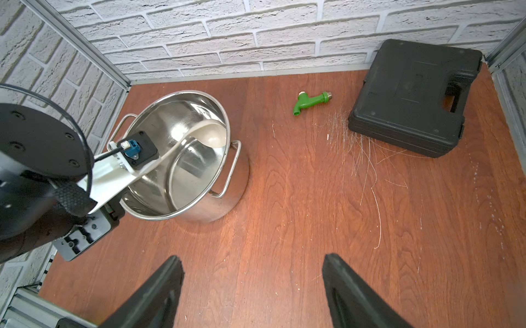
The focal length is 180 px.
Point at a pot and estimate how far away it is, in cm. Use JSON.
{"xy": [198, 180], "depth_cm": 51.4}
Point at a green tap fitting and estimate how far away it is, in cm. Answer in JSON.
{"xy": [305, 101], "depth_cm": 50.4}
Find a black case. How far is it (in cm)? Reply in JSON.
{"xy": [415, 73], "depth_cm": 40.8}
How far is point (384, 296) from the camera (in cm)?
33.7
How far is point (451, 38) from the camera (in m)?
0.439
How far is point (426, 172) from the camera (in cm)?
39.3
